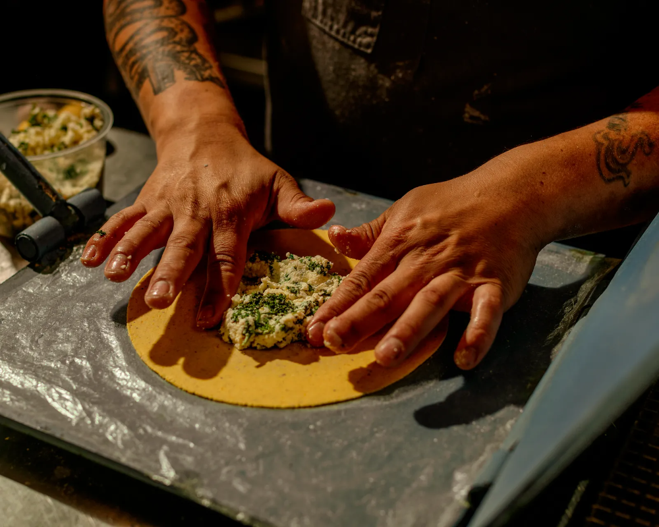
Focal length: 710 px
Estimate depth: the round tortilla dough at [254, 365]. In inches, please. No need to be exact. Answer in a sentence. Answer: The estimated depth of the round tortilla dough at [254, 365] from the camera is 21 inches.
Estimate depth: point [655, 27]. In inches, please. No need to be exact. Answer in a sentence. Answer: The estimated depth of point [655, 27] from the camera is 24 inches.
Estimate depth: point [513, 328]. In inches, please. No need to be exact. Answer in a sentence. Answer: The estimated depth of point [513, 328] from the camera is 22 inches.
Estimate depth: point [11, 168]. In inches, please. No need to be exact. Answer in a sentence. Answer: The estimated depth of point [11, 168] from the camera is 24 inches.
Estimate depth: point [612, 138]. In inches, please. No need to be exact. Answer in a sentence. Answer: The estimated depth of point [612, 138] from the camera is 22 inches.
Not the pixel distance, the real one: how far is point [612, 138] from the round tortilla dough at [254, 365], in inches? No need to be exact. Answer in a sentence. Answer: Measured point to point, point [612, 138] and the round tortilla dough at [254, 365] are 13 inches apart.
